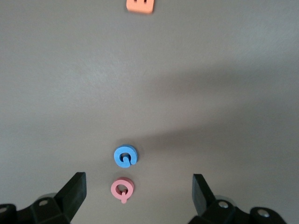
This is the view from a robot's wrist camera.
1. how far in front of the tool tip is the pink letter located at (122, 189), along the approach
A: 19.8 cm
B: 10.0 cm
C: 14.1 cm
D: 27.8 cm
B
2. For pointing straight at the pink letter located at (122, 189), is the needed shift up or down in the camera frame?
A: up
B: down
B
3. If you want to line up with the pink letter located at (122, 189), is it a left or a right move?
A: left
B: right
A
